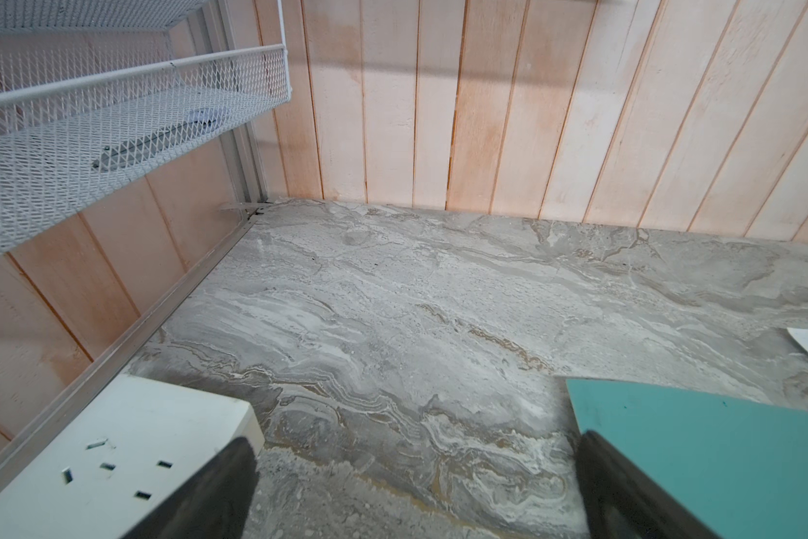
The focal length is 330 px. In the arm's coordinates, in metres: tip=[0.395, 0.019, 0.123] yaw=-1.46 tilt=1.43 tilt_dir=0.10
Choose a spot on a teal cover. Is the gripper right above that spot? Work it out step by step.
Teal cover: at (781, 476)
Going straight down, the gripper lands: below the picture
Gap right in the picture ≈ 0.230 m
Gap up in the picture ≈ 0.044 m
Picture right, in the arm's axes = (cos(yaw), sin(yaw)) = (cos(-1.46), sin(-1.46)) = (0.111, -0.994)
Picture up, in the arm's axes = (-sin(yaw), cos(yaw)) = (0.994, 0.111)
Move = gap right × picture right + gap up × picture up = 0.230 × (0.111, -0.994) + 0.044 × (0.994, 0.111) = (0.069, -0.224) m
Target = tip + move = (0.395, 0.019) + (0.069, -0.224) = (0.464, -0.205) m
Distance to move = √(0.069² + (-0.224)²) = 0.234 m
Lined up (within 0.02 m)? 0.234 ≥ 0.02, so no
